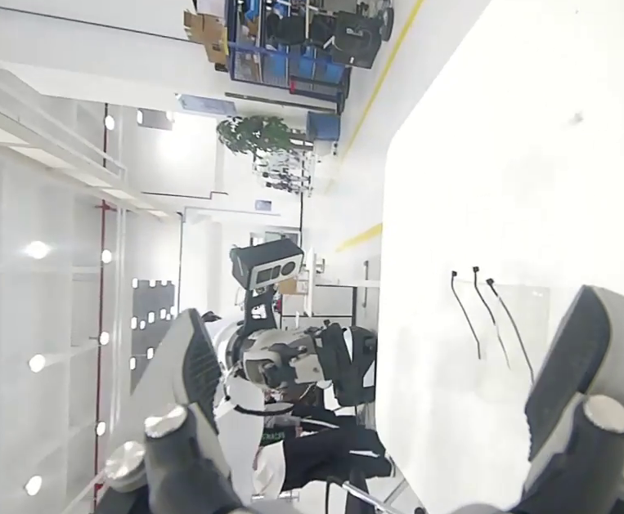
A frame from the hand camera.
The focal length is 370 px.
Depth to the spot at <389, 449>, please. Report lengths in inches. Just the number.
22.9
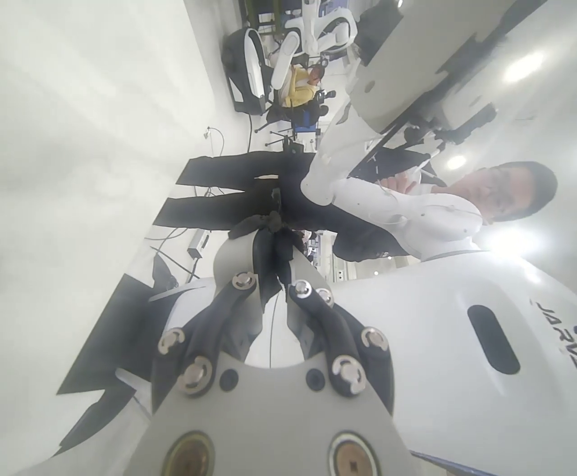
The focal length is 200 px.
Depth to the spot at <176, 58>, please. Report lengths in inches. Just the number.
15.8
